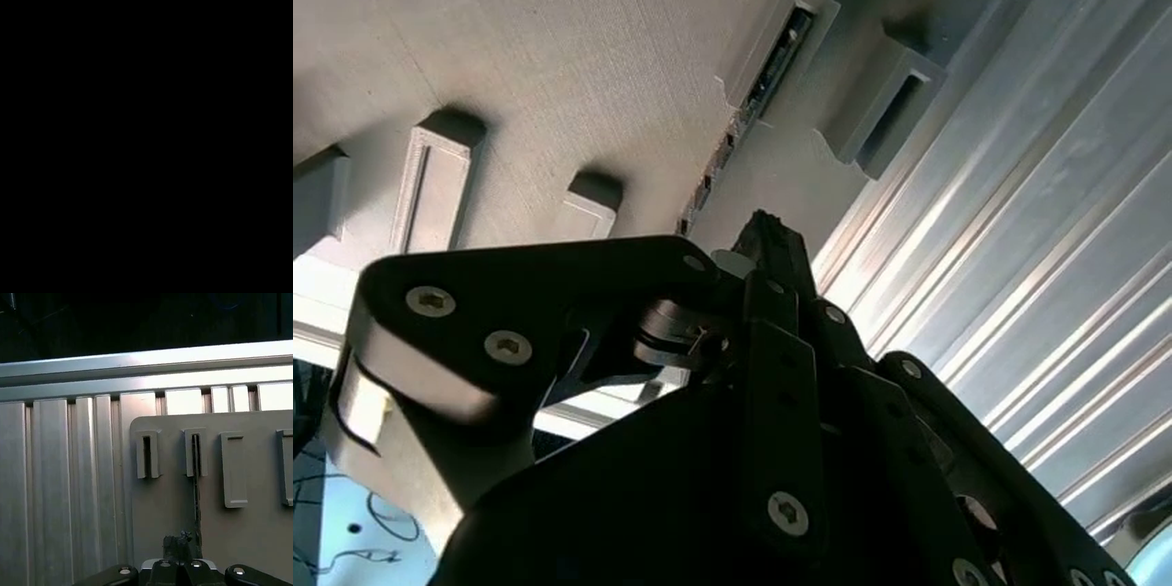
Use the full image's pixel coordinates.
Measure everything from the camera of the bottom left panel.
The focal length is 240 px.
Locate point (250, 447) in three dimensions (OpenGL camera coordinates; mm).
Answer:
(84, -6, -191)

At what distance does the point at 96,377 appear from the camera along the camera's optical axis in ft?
0.703

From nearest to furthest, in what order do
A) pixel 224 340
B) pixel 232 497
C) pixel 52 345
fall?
pixel 232 497, pixel 224 340, pixel 52 345

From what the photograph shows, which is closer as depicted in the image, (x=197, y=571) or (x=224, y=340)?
(x=197, y=571)

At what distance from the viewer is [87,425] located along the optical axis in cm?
21.2

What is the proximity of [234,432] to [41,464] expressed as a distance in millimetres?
164

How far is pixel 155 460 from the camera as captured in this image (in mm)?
175

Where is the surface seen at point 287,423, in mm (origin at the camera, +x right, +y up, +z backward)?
(114, 13, -190)

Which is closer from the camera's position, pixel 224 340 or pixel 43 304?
pixel 224 340

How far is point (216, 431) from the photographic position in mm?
195

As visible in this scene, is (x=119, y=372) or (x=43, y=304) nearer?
(x=119, y=372)

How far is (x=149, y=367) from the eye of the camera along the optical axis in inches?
8.22

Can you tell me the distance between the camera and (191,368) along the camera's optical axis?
206mm

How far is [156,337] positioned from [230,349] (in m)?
0.936

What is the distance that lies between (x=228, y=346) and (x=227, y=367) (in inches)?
0.69

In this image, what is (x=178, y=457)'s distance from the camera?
0.197 metres

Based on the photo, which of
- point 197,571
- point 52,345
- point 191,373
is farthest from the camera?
point 52,345

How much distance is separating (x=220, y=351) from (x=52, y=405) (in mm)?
153

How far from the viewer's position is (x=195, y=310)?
1052 mm

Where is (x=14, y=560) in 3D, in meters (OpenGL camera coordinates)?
(-0.113, -0.105, -0.211)

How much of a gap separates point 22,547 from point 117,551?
0.271ft

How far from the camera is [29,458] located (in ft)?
0.706

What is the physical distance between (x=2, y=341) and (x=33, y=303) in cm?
22.6
